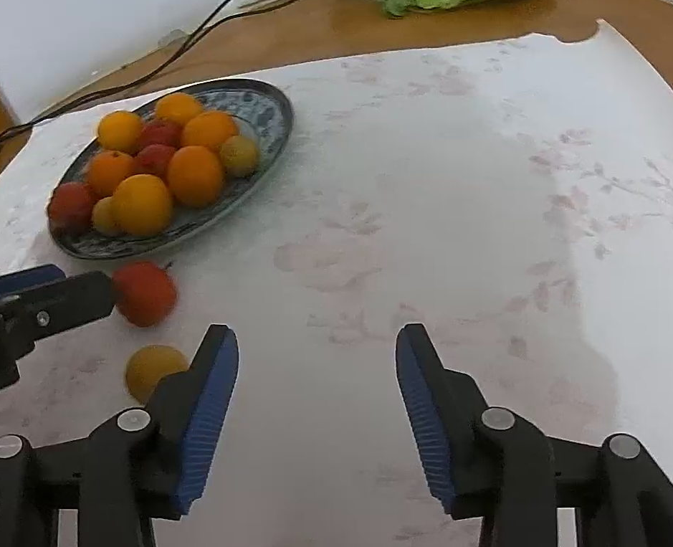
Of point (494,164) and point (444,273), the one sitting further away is point (494,164).
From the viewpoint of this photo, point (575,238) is 6.8 in away.
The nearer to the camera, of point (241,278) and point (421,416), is point (421,416).
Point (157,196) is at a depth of 8.3 in.
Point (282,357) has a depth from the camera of 6.9 in.
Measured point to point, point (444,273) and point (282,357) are 2.9 in apart.
